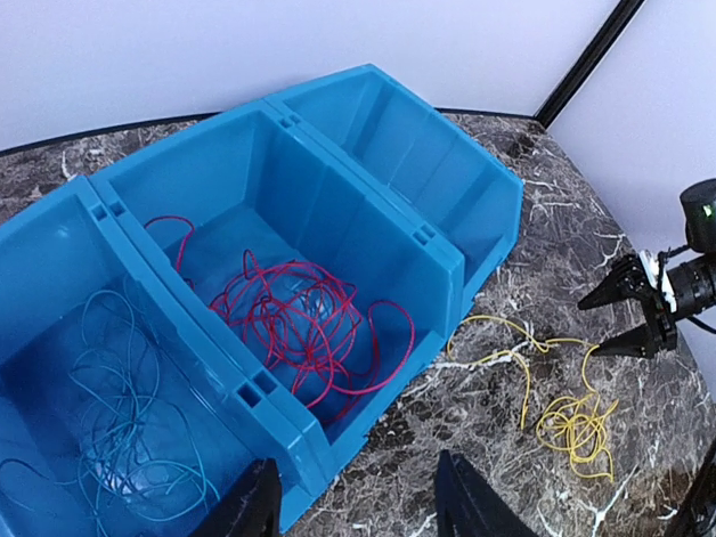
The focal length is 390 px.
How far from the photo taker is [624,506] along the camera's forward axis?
319 millimetres

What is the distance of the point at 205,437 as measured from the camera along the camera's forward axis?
24.8cm

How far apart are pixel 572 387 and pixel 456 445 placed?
17.6 cm

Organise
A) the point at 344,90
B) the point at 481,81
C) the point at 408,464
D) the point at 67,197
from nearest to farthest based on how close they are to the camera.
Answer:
the point at 67,197
the point at 408,464
the point at 344,90
the point at 481,81

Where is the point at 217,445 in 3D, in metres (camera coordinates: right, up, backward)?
(-0.100, -0.127, -0.249)

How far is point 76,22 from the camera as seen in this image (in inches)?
10.29

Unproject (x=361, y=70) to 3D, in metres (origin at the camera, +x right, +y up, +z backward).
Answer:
(0.005, 0.203, -0.366)

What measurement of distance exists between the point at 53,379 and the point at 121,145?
0.258m

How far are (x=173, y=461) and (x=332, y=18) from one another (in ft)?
1.569

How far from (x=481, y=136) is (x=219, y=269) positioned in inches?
18.52

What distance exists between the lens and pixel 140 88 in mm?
369

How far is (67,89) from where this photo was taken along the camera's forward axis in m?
0.317

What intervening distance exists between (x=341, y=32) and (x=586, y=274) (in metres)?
0.467

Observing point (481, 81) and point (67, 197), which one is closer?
point (67, 197)

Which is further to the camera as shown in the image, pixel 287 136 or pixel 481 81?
pixel 481 81

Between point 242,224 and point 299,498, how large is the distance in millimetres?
246

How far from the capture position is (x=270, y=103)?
0.291 meters

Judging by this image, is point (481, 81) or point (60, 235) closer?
point (60, 235)

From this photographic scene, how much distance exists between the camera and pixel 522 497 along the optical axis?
29.8cm

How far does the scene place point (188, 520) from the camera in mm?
214

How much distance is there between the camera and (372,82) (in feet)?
1.250

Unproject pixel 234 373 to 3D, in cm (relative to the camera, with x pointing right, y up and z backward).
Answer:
(-5.8, -5.0, -17.4)

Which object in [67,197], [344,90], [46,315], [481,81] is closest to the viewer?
[67,197]
